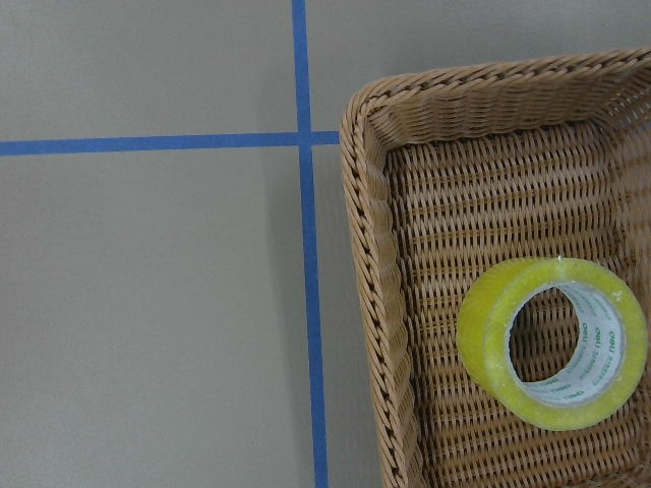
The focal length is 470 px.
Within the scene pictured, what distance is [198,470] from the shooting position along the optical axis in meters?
0.350

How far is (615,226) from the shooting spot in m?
0.359

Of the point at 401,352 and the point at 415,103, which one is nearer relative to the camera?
the point at 415,103

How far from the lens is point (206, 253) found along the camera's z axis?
0.350m

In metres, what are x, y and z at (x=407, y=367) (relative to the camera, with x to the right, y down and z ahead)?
(0.059, 0.088, 0.342)

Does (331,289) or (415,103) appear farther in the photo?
(331,289)

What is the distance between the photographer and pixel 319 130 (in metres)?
0.354

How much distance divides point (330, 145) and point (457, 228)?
113 millimetres

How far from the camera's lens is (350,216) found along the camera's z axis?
293 millimetres

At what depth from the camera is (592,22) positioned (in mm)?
368

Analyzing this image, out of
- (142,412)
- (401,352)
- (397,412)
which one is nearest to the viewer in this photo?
(397,412)

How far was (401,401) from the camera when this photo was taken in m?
0.309

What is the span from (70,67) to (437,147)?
275 millimetres

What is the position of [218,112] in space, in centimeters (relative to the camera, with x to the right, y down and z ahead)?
(-8.0, -9.9, 35.0)

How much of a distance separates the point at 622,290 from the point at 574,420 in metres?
0.091

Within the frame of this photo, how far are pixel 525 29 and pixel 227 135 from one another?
0.243 meters

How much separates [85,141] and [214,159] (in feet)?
0.306

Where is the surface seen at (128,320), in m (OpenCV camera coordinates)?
(-0.145, 0.055, 0.347)

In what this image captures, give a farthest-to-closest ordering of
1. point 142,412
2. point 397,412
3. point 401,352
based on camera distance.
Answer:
point 142,412 → point 401,352 → point 397,412

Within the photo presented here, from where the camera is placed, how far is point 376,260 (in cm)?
29.4

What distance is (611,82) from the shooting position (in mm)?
314

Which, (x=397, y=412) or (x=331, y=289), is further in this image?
(x=331, y=289)

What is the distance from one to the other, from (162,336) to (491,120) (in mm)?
285
